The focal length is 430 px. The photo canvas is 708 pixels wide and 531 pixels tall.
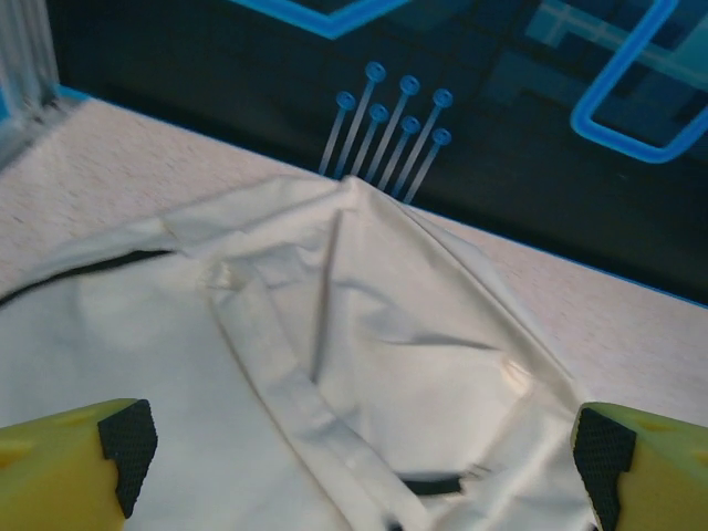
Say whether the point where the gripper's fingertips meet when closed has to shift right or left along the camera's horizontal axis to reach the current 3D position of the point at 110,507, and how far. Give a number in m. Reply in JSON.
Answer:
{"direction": "left", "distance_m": 0.047}

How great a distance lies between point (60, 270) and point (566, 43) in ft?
1.541

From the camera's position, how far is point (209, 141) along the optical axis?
0.471m

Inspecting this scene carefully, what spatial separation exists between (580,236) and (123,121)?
552 mm

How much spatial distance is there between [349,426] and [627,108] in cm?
41.0

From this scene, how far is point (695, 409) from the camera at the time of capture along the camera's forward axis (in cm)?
44.9

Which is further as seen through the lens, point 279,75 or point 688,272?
point 688,272

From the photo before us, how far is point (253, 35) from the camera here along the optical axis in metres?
0.412

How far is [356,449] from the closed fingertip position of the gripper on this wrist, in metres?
0.198

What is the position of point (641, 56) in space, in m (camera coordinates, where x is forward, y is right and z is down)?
(0.394, 0.266, -0.192)

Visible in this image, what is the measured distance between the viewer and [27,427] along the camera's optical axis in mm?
76

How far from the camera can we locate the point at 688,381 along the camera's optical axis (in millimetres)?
476

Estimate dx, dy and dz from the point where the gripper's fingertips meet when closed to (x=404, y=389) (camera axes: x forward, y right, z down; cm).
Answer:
(21.8, 3.5, 5.6)

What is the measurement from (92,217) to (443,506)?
0.349m

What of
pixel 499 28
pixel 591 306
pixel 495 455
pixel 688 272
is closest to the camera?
pixel 495 455

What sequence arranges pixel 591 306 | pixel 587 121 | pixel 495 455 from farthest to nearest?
pixel 591 306 → pixel 587 121 → pixel 495 455

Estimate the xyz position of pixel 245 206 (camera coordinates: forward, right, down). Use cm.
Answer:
(42.2, -10.7, -5.7)

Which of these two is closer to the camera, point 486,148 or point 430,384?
point 430,384

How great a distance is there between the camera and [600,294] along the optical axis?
0.526m

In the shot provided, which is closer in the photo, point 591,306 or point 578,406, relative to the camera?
point 578,406

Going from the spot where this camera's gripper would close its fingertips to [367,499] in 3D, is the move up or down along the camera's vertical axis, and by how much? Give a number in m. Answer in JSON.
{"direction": "down", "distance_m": 0.107}

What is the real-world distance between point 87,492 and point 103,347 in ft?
0.832

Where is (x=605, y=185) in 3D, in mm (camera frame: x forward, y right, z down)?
(493, 290, -92)

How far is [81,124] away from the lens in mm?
425

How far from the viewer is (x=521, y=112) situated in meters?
0.441

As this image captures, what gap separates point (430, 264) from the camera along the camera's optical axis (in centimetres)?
40.1

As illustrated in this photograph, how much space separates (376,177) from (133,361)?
12.95 inches
